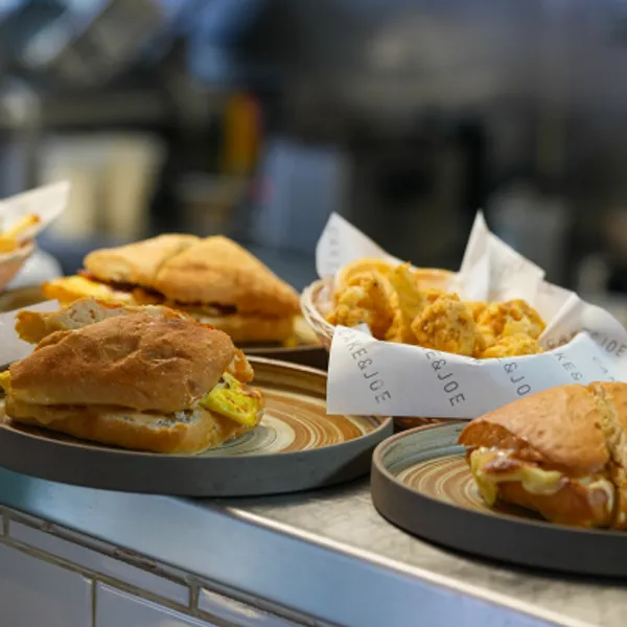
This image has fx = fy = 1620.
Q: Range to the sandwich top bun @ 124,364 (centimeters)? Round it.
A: 86
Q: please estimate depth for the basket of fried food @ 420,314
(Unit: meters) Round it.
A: 0.97
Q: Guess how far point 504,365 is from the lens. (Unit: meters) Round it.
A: 0.92
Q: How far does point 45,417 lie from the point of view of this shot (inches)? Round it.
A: 34
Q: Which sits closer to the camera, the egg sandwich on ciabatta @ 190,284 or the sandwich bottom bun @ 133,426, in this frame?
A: sandwich bottom bun
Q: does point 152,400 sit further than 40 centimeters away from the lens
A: Yes
